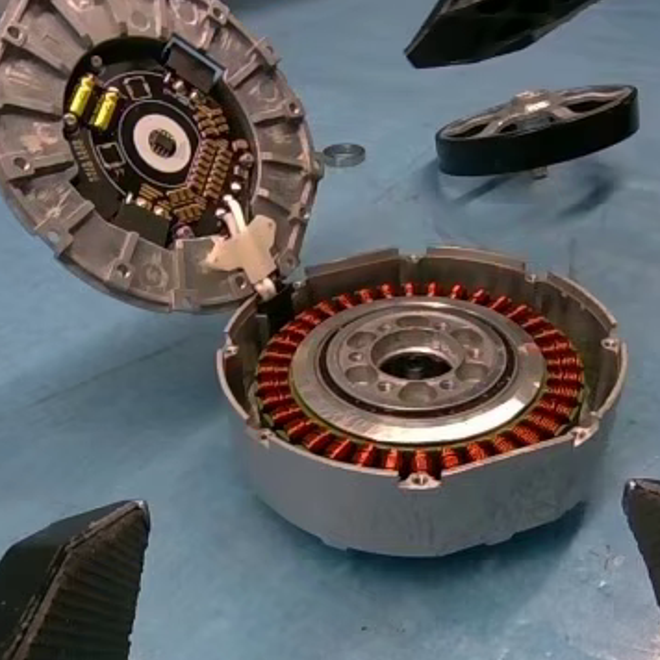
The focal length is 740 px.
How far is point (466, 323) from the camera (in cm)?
18.1
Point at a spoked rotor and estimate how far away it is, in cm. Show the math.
Position in the image: (538, 126)
Endpoints: (435, 149), (639, 108)
Span in the image = sqrt((639 - 435)^2 + (149 - 108)^2) = 208 px
True span ≈ 7.9 cm
Distance = focal length * true span / span in the image = 740 * 7.9 / 208 = 28.1 cm
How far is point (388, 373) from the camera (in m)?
0.179
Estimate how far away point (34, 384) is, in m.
0.220
